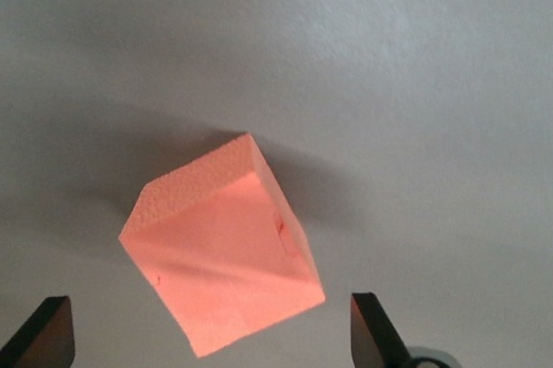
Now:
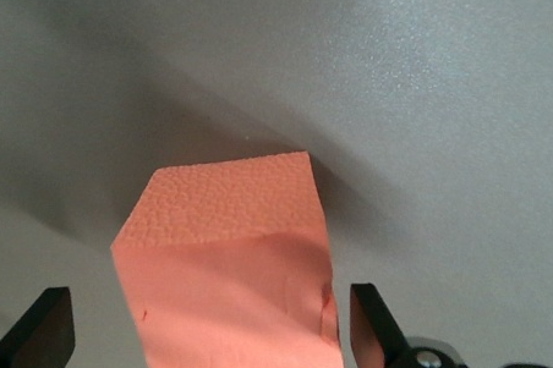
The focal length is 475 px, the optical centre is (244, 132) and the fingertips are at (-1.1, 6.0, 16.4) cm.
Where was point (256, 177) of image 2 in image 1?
[213, 162]
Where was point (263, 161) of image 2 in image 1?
[218, 150]
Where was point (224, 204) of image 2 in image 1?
[191, 186]
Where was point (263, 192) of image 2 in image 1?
[219, 169]
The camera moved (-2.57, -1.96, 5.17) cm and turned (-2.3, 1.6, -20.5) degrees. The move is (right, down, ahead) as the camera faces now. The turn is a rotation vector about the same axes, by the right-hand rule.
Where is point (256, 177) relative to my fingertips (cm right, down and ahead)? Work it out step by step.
Match in image 1: (213, 162)
Lens distortion: small
Corrected for the turn = (213, 162) rotated by (2.3, -1.6, 20.5) degrees = (195, 128)
Parallax in x = 195 − 256 = -61 px
Pixels from centre = 195 − 244 = -49 px
Depth = (focal length × move right − pixels from centre × move ahead) / parallax = (475 × (-2.57) − (-49) × 5.17) / (-61) = (-1220.75 − (-253.33)) / (-61) = -967.42 / (-61) = 15.9 cm
Right of the camera = (x − centre x) × depth / focal length = (256 − 244) × 15.9 / 475 = 0.4 cm
Down from the camera = (y − centre y) × depth / focal length = (177 − 132) × 15.9 / 475 = 1.5 cm
From the fingertips = (right, down, depth) − fingertips = (0.4, 1.5, 15.9) − (-1.1, 6.0, 16.4) = (1.5, -4.5, -0.5) cm
Between the fingers? no
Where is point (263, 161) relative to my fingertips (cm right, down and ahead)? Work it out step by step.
Match in image 1: (218, 150)
Lens distortion: small
Corrected for the turn = (218, 150) rotated by (2.3, -1.6, 20.5) degrees = (204, 119)
Parallax in x = 204 − 263 = -59 px
Pixels from centre = 204 − 244 = -40 px
Depth = (focal length × move right − pixels from centre × move ahead) / parallax = (475 × (-2.57) − (-40) × 5.17) / (-59) = (-1220.75 − (-206.8)) / (-59) = -1013.95 / (-59) = 17.2 cm
Right of the camera = (x − centre x) × depth / focal length = (263 − 244) × 17.2 / 475 = 0.7 cm
Down from the camera = (y − centre y) × depth / focal length = (161 − 132) × 17.2 / 475 = 1.1 cm
From the fingertips = (right, down, depth) − fingertips = (0.7, 1.1, 17.2) − (-1.1, 6.0, 16.4) = (1.8, -4.9, 0.8) cm
Between the fingers? no
